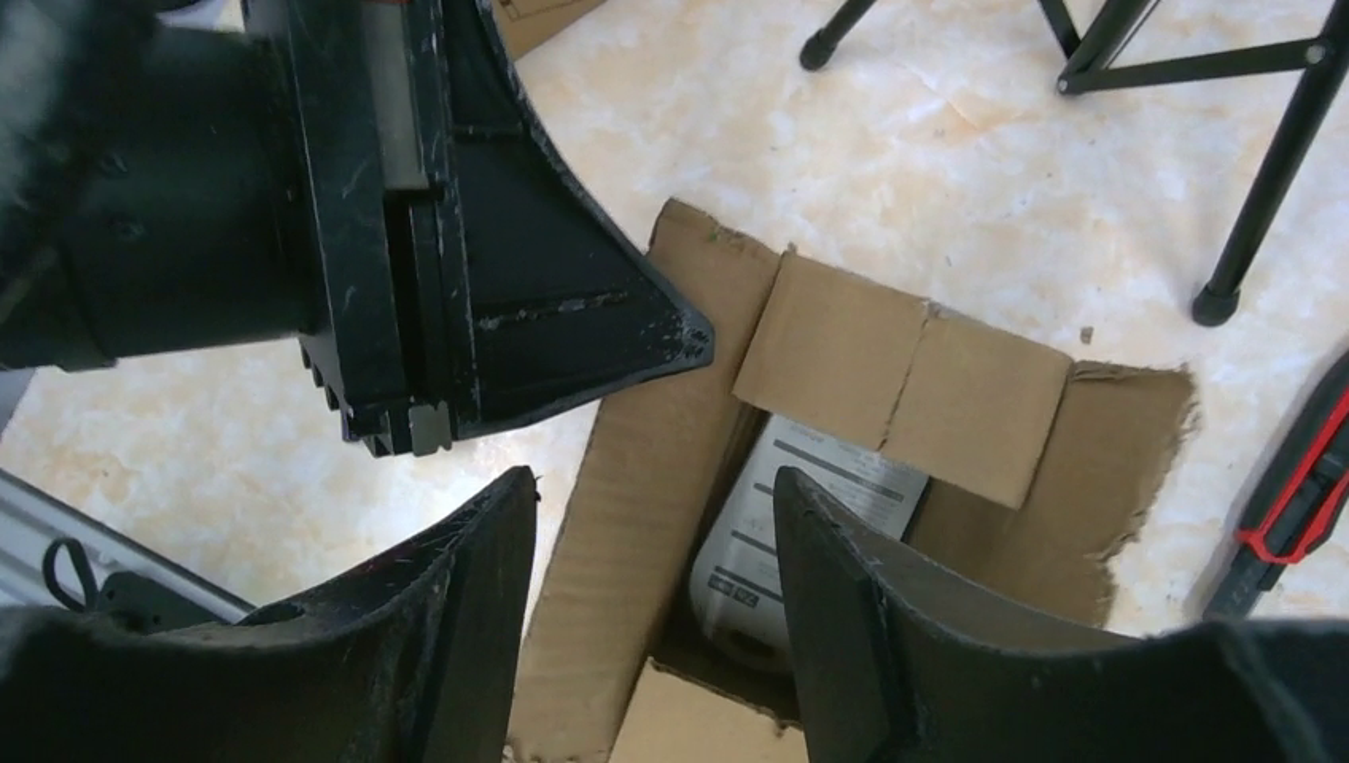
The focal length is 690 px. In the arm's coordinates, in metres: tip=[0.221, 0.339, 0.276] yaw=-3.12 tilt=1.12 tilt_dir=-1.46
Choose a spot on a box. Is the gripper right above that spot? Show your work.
Box: pixel (1042, 433)
Spot straight below the gripper: (747, 529)
Offset right in the picture: about 0.100 m
Offset up in the picture: about 0.019 m
Picture right, in the arm's axes = (cos(yaw), sin(yaw)) = (cos(-3.12), sin(-3.12)) = (-1.000, -0.022)
Picture up, in the arm's axes = (-sin(yaw), cos(yaw)) = (0.022, -1.000)
Move = offset right * picture right + offset up * picture up = 0.100 * (-1.000, -0.022) + 0.019 * (0.022, -1.000) = (-0.100, -0.021) m
Target = tip + move = (0.221, 0.339) + (-0.100, -0.021) = (0.121, 0.318) m
Length of the move = sqrt((-0.100)^2 + (-0.021)^2) = 0.102 m
Lined up (within 0.02 m)? 0.102 >= 0.02, so no
